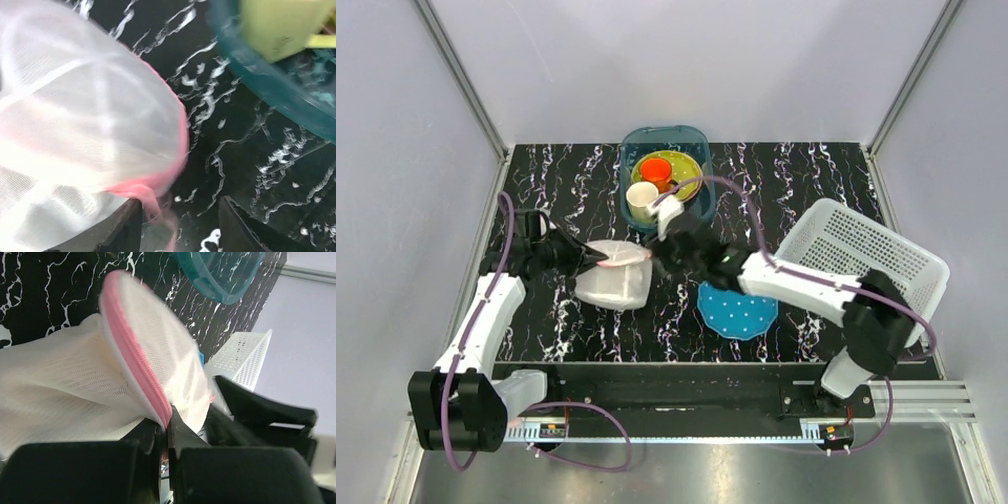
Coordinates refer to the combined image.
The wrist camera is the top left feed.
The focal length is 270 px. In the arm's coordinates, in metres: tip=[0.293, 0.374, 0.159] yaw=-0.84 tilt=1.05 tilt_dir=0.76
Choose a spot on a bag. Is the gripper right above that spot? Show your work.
Bag: pixel (62, 129)
Where the gripper would land: (188, 208)
Gap right in the image ≈ -0.059 m
Gap up in the image ≈ 0.036 m
Image right, in the arm's axes = (cos(yaw), sin(yaw)) = (cos(-0.84), sin(-0.84)) = (0.667, -0.745)
Image up, in the arm's axes = (-sin(yaw), cos(yaw)) = (0.745, 0.667)
Move = gap right · image right + gap up · image up = -0.059 · (0.667, -0.745) + 0.036 · (0.745, 0.667) = (-0.013, 0.068) m
Goal = tip + move = (0.293, 0.374) + (-0.013, 0.068) = (0.280, 0.442) m
Length of the move = √((-0.013)² + 0.068²) = 0.069 m
Lined up (within 0.02 m)? 0.069 ≥ 0.02, so no
